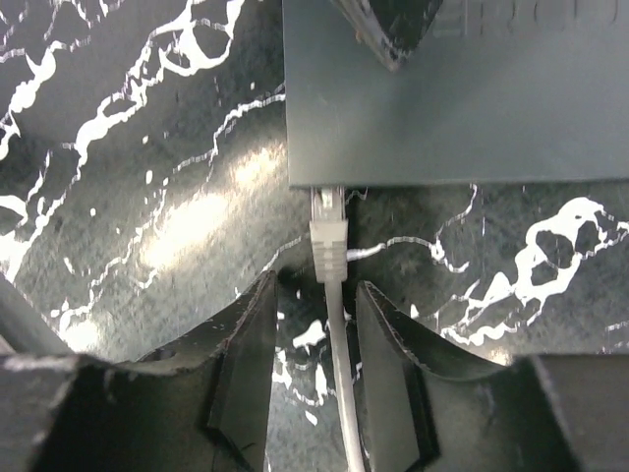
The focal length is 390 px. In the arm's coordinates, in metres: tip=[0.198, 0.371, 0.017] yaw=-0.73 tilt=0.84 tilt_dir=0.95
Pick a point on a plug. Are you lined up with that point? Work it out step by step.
Plug: pixel (329, 241)
Spot straight below the gripper: (315, 288)
Offset right in the picture ≈ 0.007 m
Offset up in the picture ≈ 0.019 m
Picture right, in the arm's axes = (cos(yaw), sin(yaw)) = (cos(-0.73), sin(-0.73)) = (0.745, -0.667)
Picture up, in the arm's axes = (-sin(yaw), cos(yaw)) = (0.667, 0.745)
Move = offset right × picture right + offset up × picture up = 0.007 × (0.745, -0.667) + 0.019 × (0.667, 0.745) = (0.018, 0.009) m
New position = tip + move = (0.198, 0.371) + (0.018, 0.009) = (0.216, 0.380) m
Distance to move = √(0.018² + 0.009²) = 0.02012 m
Lined up (within 0.02 m)? 0.02012 ≥ 0.02, so no
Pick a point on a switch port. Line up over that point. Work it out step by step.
Switch port: pixel (329, 177)
Spot straight below the gripper: (315, 288)
Offset right in the picture ≈ 0.008 m
Offset up in the picture ≈ 0.041 m
Picture right, in the arm's axes = (cos(yaw), sin(yaw)) = (cos(-0.73), sin(-0.73)) = (0.745, -0.667)
Picture up, in the arm's axes = (-sin(yaw), cos(yaw)) = (0.667, 0.745)
Move = offset right × picture right + offset up × picture up = 0.008 × (0.745, -0.667) + 0.041 × (0.667, 0.745) = (0.033, 0.025) m
New position = tip + move = (0.198, 0.371) + (0.033, 0.025) = (0.231, 0.396) m
Distance to move = √(0.033² + 0.025²) = 0.041 m
Lined up before moving (within 0.02 m)? 0.041 ≥ 0.02, so no
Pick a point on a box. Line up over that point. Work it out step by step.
Box: pixel (452, 108)
Spot straight below the gripper: (315, 288)
Offset right in the picture ≈ 0.047 m
Offset up in the picture ≈ 0.060 m
Picture right, in the arm's axes = (cos(yaw), sin(yaw)) = (cos(-0.73), sin(-0.73)) = (0.745, -0.667)
Picture up, in the arm's axes = (-sin(yaw), cos(yaw)) = (0.667, 0.745)
Move = offset right × picture right + offset up × picture up = 0.047 × (0.745, -0.667) + 0.060 × (0.667, 0.745) = (0.075, 0.013) m
New position = tip + move = (0.198, 0.371) + (0.075, 0.013) = (0.273, 0.384) m
Distance to move = √(0.075² + 0.013²) = 0.076 m
Lined up before moving (within 0.02 m)? 0.076 ≥ 0.02, so no
